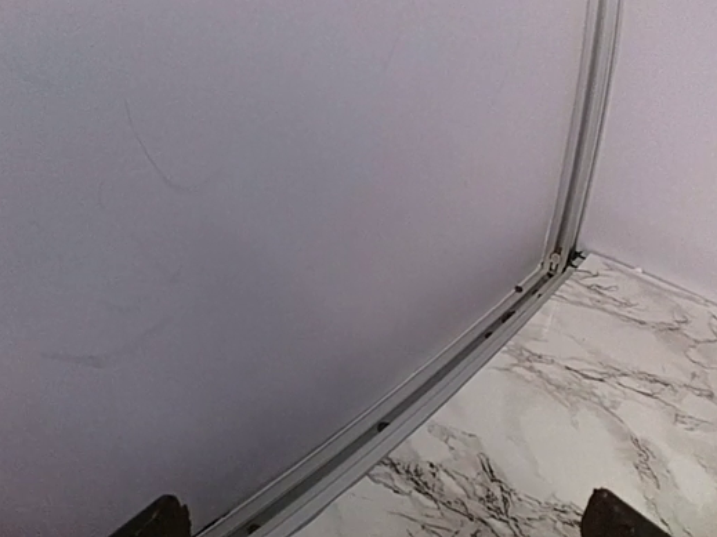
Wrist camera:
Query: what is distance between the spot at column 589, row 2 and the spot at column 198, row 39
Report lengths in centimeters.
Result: I get 42.4 centimeters.
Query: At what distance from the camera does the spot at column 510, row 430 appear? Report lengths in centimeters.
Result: About 26.0 centimeters.
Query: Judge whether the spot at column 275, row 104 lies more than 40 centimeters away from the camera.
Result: No
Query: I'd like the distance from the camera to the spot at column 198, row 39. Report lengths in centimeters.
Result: The depth is 15.0 centimeters.
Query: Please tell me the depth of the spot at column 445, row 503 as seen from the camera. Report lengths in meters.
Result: I'd estimate 0.217 meters.
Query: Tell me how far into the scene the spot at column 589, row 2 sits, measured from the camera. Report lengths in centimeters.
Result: 38.7 centimeters.
